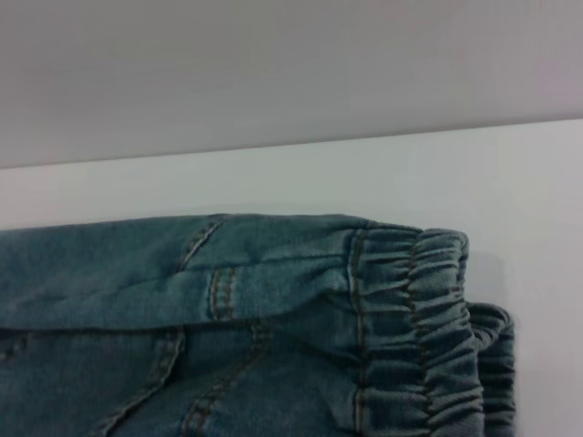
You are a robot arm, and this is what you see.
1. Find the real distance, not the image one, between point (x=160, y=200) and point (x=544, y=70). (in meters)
~0.239 m
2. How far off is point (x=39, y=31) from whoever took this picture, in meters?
The depth is 0.334 m.
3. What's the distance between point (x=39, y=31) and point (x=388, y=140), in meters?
Roughly 0.219 m in a straight line.
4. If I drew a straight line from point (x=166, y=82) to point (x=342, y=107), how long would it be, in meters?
Looks like 0.112 m.
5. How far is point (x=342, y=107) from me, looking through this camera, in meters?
It's 0.337 m away.
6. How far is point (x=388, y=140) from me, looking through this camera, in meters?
0.330 m.
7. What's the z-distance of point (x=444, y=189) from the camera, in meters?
Its depth is about 0.293 m.
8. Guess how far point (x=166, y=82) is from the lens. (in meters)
Maybe 0.347 m.
